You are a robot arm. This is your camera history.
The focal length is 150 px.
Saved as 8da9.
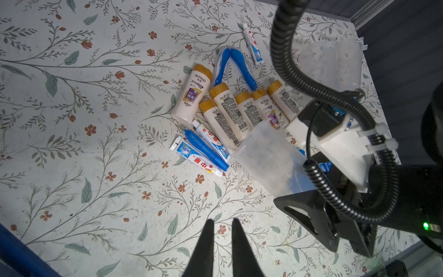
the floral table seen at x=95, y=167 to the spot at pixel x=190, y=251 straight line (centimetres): 20
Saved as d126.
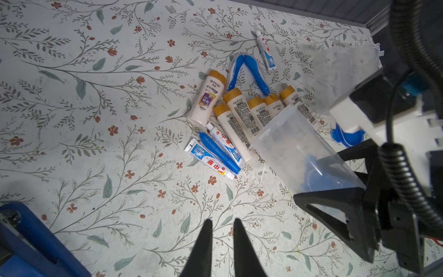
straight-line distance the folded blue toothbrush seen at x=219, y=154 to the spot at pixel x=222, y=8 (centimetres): 36
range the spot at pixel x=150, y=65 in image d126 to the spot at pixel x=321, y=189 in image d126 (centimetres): 35
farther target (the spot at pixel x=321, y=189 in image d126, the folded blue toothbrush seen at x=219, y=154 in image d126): folded blue toothbrush seen at x=219, y=154 in image d126
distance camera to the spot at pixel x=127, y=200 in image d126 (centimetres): 26
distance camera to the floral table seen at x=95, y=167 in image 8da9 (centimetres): 24
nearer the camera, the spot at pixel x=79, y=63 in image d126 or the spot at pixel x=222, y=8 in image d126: spot at pixel x=79, y=63 in image d126
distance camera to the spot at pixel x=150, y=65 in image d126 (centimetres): 32
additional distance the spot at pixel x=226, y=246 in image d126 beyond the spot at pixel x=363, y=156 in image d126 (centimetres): 10
